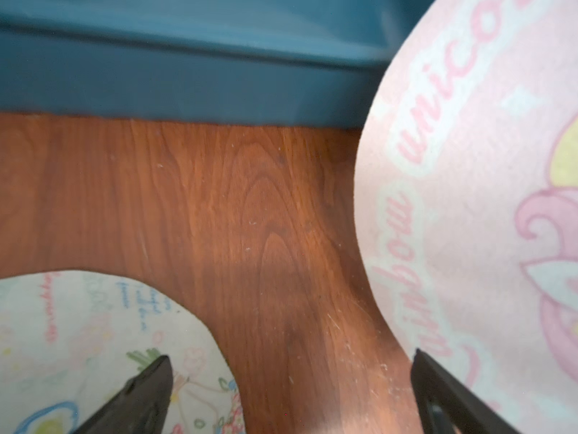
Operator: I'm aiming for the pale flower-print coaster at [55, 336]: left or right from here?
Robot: left
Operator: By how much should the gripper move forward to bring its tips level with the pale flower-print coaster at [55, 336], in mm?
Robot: approx. 14 mm
